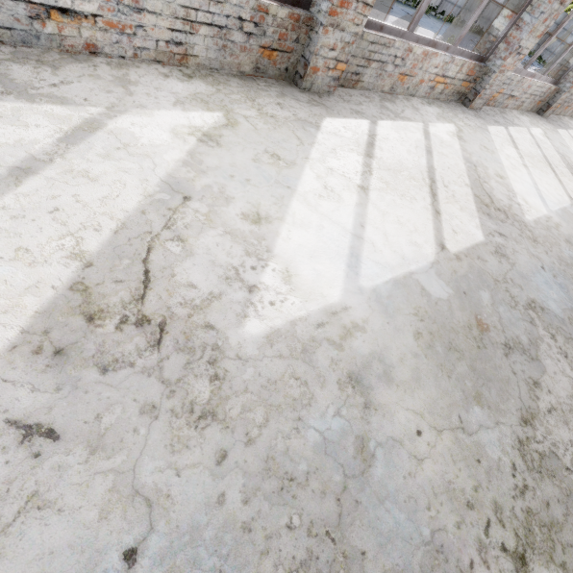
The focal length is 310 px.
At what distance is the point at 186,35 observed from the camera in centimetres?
298

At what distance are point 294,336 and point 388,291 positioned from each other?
37.7 inches

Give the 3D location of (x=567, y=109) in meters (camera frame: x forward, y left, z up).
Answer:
(9.91, -9.26, 5.84)

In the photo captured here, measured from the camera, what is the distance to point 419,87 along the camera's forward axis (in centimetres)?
531

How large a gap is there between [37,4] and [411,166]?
380cm

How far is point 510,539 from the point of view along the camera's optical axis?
65.5 inches

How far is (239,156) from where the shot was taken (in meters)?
2.71

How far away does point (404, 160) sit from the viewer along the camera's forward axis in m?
3.86

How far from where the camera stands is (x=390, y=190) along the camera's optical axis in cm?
331

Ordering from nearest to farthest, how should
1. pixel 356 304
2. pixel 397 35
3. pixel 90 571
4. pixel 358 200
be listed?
pixel 90 571 < pixel 356 304 < pixel 358 200 < pixel 397 35

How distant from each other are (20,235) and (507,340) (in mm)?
3506

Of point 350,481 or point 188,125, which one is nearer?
point 350,481

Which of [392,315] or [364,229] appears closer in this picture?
[392,315]

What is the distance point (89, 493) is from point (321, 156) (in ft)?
10.3

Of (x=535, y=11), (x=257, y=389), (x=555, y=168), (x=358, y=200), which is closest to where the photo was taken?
(x=257, y=389)

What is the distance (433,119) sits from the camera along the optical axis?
514 centimetres

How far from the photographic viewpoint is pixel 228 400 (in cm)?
156

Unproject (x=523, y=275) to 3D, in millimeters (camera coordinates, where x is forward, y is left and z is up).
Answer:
(3310, -2593, 123)

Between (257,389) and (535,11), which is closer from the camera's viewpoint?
(257,389)

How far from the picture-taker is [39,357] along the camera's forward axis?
4.57 ft

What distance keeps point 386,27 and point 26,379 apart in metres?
5.42

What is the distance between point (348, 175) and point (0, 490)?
3.25m

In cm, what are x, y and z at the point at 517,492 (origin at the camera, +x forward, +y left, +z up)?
(184, -140, -125)
